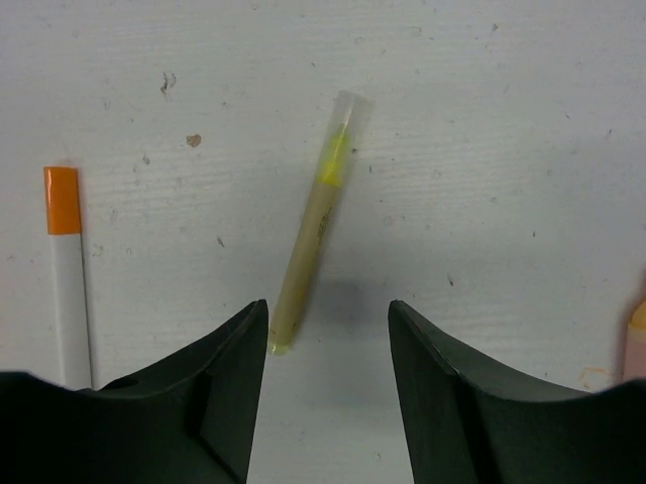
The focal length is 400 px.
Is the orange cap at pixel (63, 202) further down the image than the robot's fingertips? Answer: No
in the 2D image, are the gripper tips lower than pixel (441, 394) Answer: No
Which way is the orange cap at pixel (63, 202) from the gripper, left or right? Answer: Left
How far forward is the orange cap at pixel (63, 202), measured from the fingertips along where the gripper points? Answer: Around 1.8in
